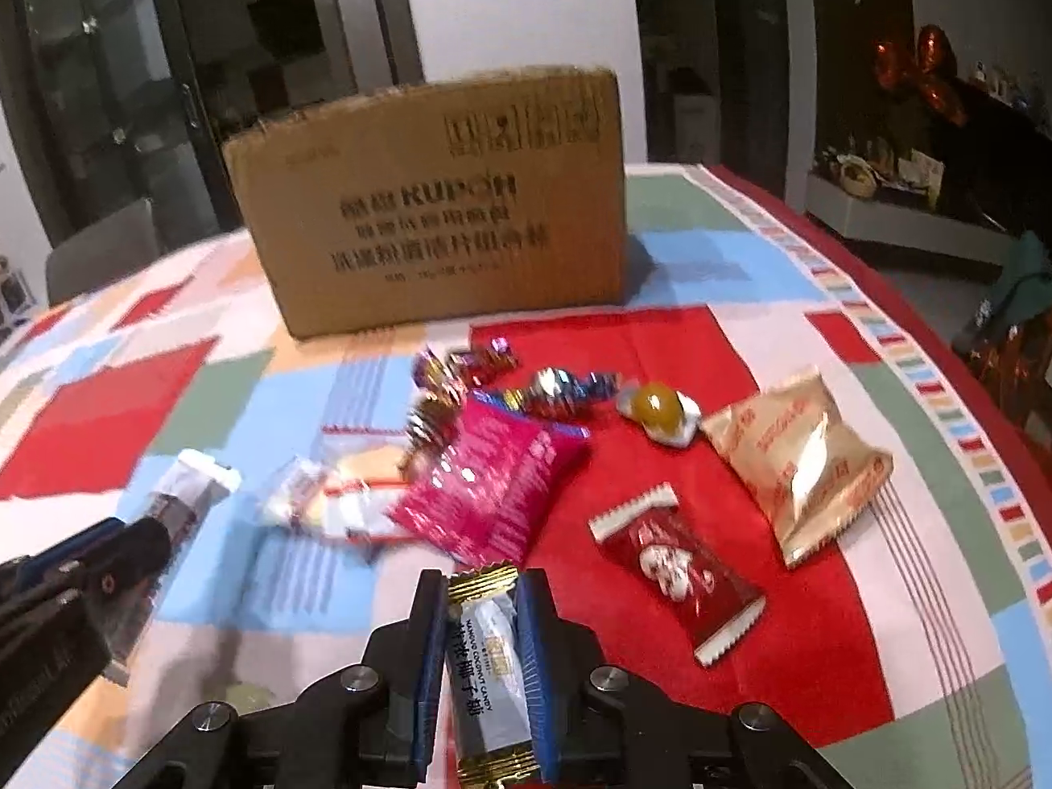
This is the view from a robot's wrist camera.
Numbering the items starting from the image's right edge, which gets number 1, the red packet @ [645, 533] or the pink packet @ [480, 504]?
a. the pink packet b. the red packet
b
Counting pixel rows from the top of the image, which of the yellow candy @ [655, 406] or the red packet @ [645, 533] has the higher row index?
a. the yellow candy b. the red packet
b
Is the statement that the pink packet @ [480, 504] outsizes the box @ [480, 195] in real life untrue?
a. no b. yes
b
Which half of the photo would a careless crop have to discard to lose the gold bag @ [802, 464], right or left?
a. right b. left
a
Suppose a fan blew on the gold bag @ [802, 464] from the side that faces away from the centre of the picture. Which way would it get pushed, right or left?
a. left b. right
a
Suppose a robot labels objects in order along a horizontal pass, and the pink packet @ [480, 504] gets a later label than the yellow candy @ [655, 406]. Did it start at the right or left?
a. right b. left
a
